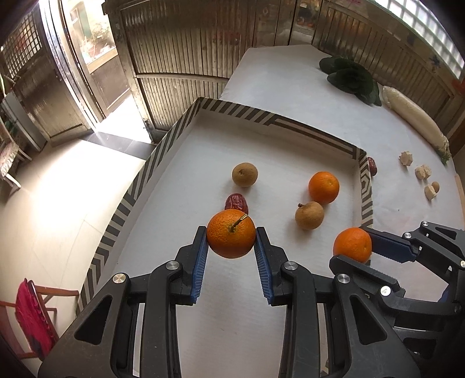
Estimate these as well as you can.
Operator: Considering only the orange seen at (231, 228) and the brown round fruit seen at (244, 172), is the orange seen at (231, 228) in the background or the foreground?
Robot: the foreground
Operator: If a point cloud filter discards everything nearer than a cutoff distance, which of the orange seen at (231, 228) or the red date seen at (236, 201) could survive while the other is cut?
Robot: the red date
